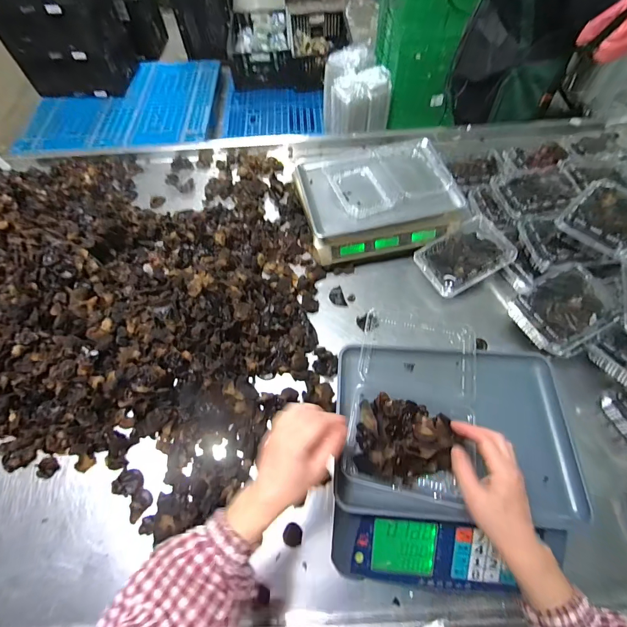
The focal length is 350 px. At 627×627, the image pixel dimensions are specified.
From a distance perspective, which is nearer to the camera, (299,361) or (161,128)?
(299,361)

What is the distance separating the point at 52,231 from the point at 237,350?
18.84 inches

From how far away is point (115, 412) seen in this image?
2.149 ft

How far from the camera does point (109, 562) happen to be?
560 mm

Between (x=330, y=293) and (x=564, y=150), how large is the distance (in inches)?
30.03

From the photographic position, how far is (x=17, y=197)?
756 millimetres

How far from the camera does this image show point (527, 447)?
0.53m

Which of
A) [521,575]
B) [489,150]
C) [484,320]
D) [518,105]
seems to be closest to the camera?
[521,575]

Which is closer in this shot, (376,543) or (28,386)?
(376,543)

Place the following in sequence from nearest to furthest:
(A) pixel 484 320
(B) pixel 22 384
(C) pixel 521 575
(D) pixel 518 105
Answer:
1. (C) pixel 521 575
2. (B) pixel 22 384
3. (A) pixel 484 320
4. (D) pixel 518 105

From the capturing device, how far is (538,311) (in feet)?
2.11

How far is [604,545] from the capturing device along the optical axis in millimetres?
636

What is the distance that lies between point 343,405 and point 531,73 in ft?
3.85

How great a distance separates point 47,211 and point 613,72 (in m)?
1.59

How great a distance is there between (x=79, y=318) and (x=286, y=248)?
0.46 metres

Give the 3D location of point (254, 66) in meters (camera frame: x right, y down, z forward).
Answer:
(-0.403, -1.697, 2.379)

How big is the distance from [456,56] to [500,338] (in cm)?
97.7

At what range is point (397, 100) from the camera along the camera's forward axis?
1995 millimetres

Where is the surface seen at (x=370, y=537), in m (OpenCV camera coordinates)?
(0.083, 0.326, 0.502)

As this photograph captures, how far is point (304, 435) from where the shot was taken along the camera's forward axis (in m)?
0.38

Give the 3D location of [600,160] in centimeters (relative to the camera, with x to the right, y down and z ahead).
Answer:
(70.2, -37.3, 84.5)

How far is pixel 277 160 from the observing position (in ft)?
3.32

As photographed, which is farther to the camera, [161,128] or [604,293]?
[161,128]
